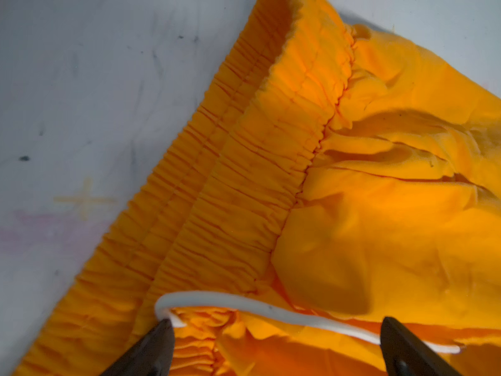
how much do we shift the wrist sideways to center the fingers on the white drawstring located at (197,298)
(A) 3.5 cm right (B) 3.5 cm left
B
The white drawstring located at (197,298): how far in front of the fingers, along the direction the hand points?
0.8 cm.
